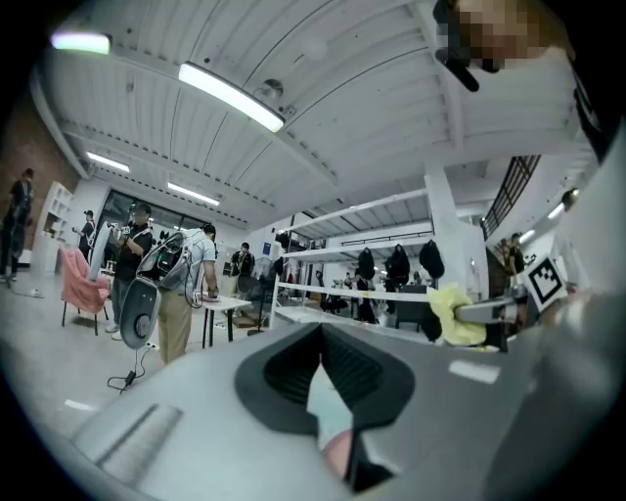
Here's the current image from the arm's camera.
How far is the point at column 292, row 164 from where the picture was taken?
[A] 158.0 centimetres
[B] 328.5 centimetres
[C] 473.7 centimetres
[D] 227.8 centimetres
D
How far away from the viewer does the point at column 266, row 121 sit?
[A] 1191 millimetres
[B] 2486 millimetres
A
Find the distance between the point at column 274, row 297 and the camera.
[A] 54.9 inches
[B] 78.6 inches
B
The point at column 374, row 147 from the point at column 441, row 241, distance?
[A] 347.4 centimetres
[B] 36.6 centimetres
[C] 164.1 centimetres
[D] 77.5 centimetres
C
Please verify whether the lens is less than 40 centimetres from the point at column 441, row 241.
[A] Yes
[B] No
B
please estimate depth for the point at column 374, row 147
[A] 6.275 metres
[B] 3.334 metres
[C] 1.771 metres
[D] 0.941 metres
C
